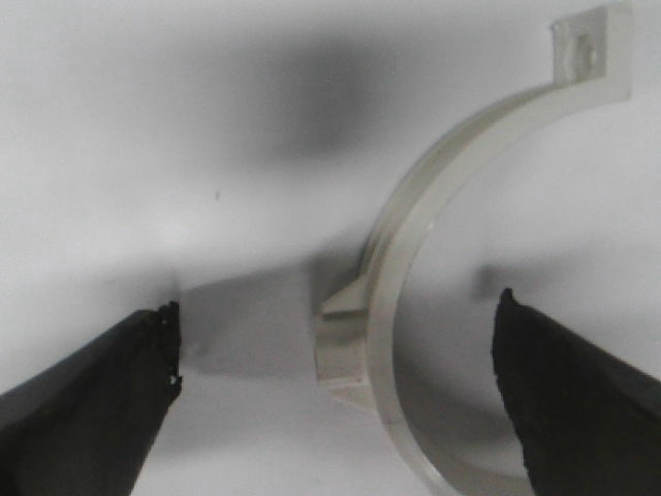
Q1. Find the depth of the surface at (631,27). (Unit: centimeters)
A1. Estimated at 11.3 centimeters.

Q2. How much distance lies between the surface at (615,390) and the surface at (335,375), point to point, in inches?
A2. Looks like 2.4 inches.

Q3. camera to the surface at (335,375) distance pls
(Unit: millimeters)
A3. Roughly 120 millimeters.

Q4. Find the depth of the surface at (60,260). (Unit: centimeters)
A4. Maybe 12.0 centimeters.

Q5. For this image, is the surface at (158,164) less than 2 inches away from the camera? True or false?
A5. false

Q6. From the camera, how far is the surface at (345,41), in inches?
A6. 4.7 inches.

